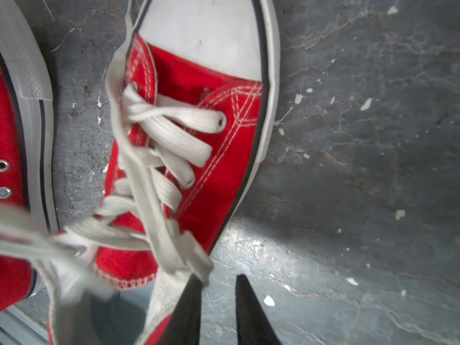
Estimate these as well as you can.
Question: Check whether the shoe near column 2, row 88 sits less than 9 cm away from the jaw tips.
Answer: no

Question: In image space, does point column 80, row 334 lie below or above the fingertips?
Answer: below

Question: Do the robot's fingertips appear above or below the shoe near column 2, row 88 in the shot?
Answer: below

